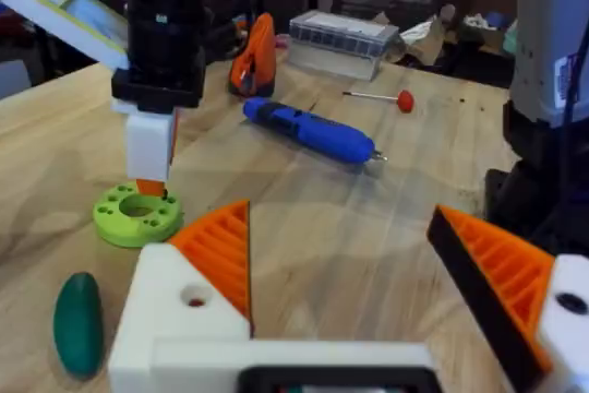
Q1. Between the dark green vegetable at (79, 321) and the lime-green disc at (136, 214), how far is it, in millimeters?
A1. The distance is about 155mm.

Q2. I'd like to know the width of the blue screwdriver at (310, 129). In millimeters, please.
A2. It's about 45mm across.

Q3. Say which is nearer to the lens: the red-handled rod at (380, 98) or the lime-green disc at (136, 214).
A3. The lime-green disc is in front.

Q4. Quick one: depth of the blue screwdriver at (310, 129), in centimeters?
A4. I'd say 54.6cm.

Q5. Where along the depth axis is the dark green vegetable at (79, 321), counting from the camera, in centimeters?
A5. Somewhere near 28.8cm.

